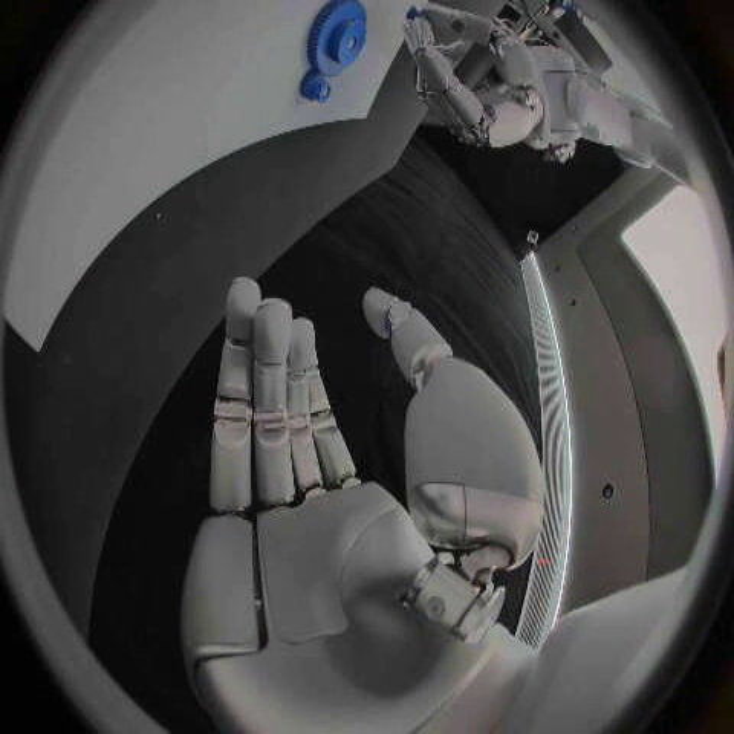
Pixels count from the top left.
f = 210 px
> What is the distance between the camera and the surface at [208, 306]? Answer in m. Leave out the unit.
0.188
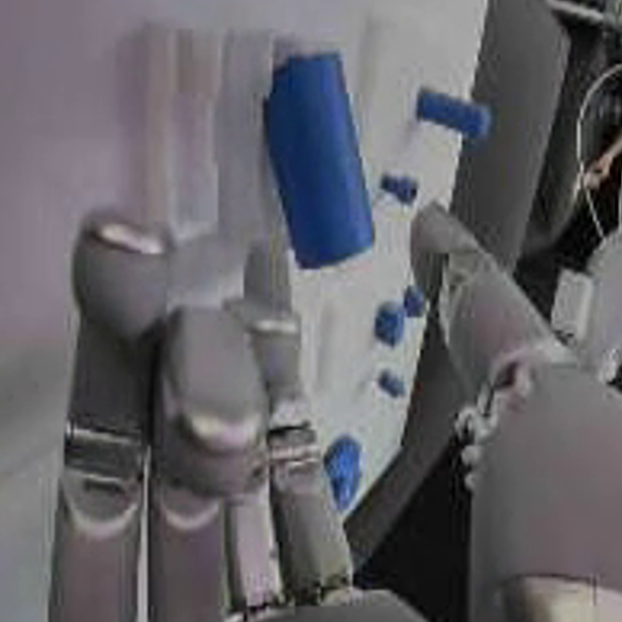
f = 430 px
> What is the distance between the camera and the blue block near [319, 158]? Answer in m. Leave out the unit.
0.142
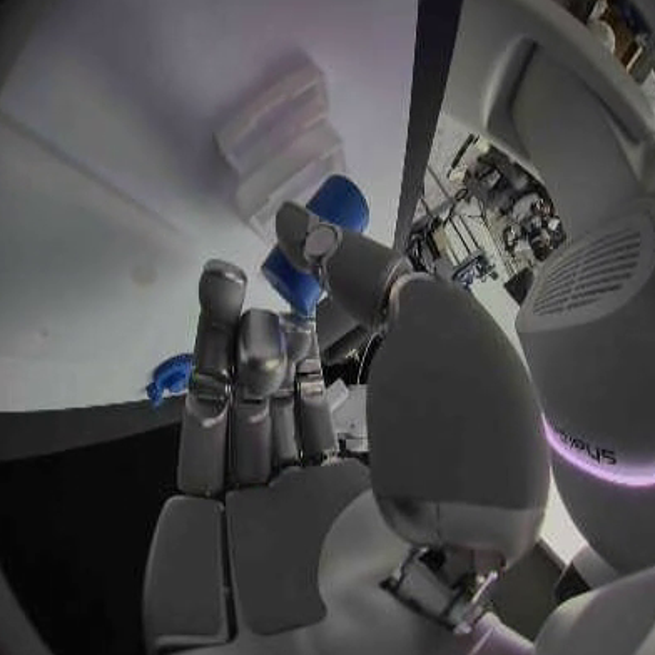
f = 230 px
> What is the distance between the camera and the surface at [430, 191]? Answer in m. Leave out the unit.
1.777
